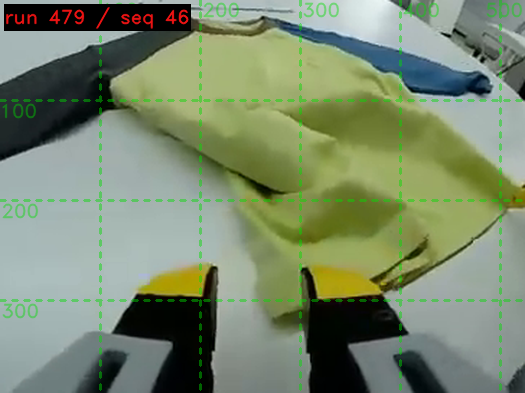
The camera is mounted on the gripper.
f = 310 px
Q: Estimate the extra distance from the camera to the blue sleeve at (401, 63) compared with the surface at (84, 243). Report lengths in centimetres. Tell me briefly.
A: Something like 23.2 centimetres.
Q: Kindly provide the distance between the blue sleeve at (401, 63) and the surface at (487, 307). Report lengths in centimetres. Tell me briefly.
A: approx 35.6 centimetres
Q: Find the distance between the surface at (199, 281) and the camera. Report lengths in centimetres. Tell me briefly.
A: It's about 10.0 centimetres away.
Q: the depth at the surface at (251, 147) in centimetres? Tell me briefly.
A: Roughly 18.3 centimetres from the viewpoint.
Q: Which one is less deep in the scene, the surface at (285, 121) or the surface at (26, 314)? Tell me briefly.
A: That's the surface at (26, 314).
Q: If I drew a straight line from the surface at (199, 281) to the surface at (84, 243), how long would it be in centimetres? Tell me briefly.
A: ~9.2 centimetres
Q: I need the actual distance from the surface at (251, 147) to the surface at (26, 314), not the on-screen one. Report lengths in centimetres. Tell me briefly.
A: Around 16.6 centimetres, point to point.
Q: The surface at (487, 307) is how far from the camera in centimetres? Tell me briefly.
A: 15.9 centimetres from the camera.
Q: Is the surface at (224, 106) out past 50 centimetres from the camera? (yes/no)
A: no
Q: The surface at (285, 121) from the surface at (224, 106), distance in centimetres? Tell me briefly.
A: Roughly 4.5 centimetres in a straight line.
